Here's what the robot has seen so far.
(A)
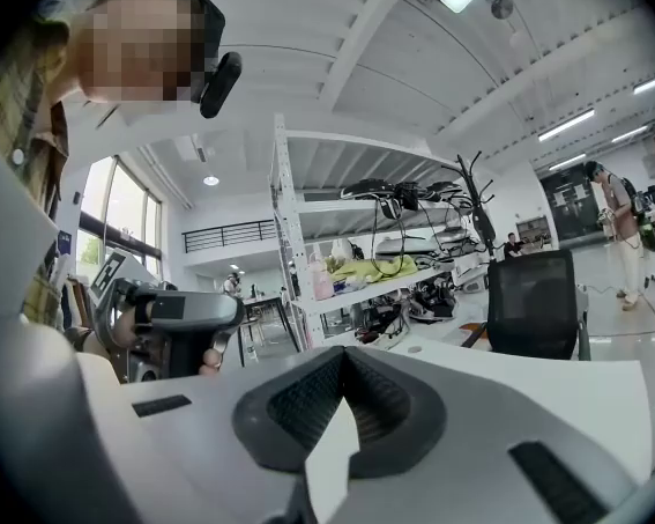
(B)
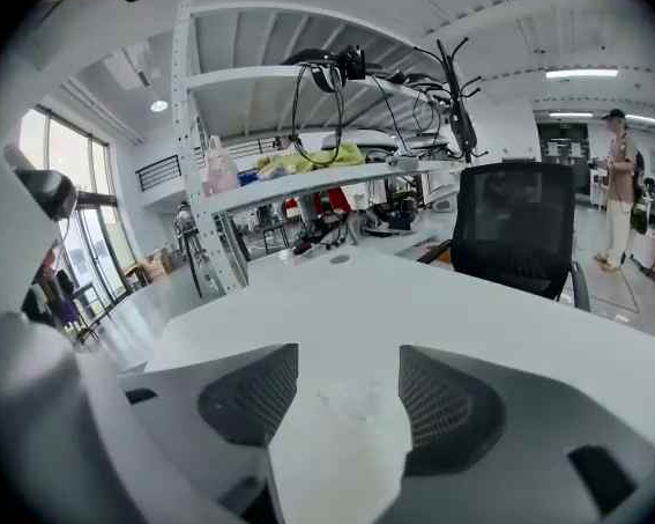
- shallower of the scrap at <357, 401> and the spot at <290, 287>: the scrap at <357, 401>
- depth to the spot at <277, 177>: 0.54m
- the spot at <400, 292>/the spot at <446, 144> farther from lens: the spot at <446, 144>
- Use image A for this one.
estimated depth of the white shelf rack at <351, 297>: 0.74m
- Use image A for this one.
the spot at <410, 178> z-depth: 1.51m
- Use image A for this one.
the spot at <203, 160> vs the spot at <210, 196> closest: the spot at <203, 160>
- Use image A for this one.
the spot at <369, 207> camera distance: 0.84m
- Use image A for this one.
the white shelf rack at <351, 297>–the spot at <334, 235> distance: 0.77m
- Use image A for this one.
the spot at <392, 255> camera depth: 1.14m
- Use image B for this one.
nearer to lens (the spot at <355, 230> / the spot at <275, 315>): the spot at <275, 315>
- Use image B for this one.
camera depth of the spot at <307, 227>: 1.10m
